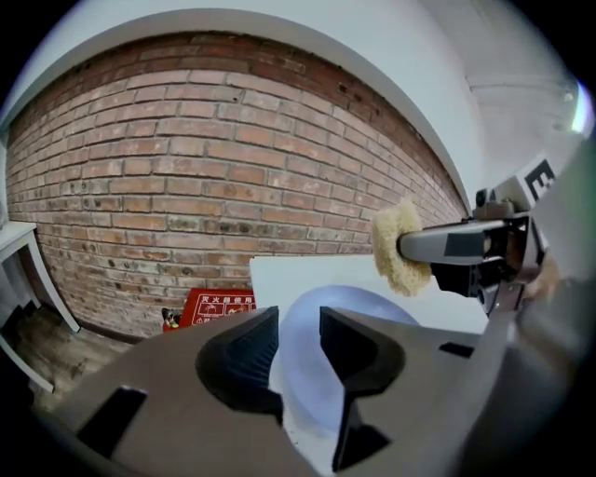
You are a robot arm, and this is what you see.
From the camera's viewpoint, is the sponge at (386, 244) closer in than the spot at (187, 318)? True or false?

true

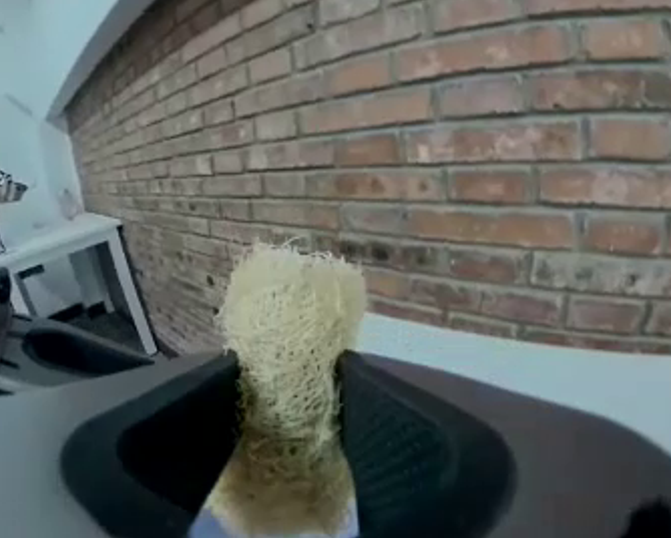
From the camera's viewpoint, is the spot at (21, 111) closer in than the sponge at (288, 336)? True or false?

false

